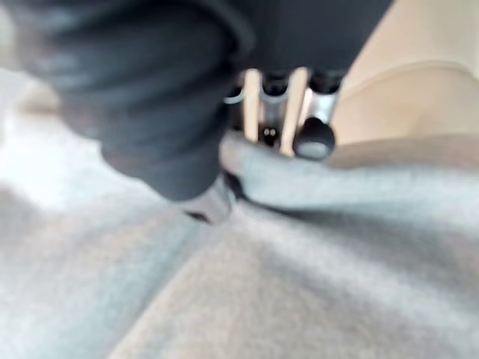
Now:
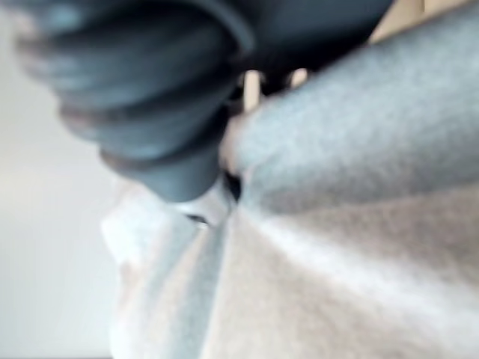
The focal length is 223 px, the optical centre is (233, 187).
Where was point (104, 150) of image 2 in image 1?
on the gripper
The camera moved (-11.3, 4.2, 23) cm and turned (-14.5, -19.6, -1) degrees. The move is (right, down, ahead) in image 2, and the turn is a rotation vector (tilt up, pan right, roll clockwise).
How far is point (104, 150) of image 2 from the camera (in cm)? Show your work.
In image 1: it moves with the camera, so can't triangulate
Estimated depth ≈ 6.3 cm
